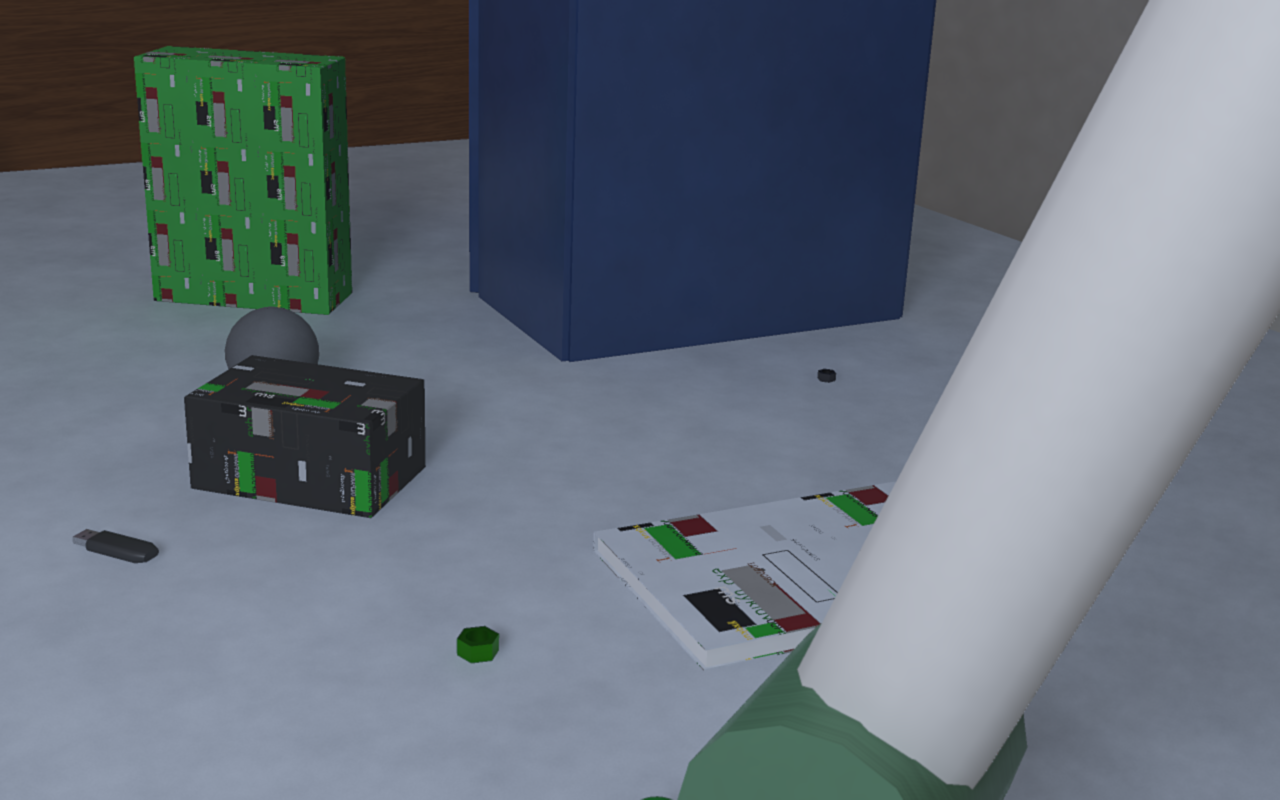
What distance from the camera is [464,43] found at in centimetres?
488.3

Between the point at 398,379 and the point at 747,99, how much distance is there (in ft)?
1.299

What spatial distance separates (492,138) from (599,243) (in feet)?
0.542

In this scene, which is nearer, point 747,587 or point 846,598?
point 846,598

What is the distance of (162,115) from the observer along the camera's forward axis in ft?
4.068

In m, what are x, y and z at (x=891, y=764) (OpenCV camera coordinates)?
(0.071, 0.103, 0.424)

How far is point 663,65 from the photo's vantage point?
3.758 feet

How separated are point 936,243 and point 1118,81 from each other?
4.080 feet

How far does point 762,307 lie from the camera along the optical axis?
1264 millimetres

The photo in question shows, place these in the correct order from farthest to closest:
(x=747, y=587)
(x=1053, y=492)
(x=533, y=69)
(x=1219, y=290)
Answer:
1. (x=533, y=69)
2. (x=747, y=587)
3. (x=1053, y=492)
4. (x=1219, y=290)

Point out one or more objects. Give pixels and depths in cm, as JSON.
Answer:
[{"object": "box", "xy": [306, 435], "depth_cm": 91.2}, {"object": "plug", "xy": [116, 545], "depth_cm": 85.7}]

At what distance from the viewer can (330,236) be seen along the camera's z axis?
1269mm

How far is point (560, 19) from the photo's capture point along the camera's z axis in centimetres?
111.5

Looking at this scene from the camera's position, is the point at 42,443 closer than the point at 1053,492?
No

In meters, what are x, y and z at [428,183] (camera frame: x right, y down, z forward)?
(-0.246, -0.252, 1.750)

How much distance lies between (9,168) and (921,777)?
157.52 inches

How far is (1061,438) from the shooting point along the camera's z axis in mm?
378

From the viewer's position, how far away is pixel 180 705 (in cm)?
72.3
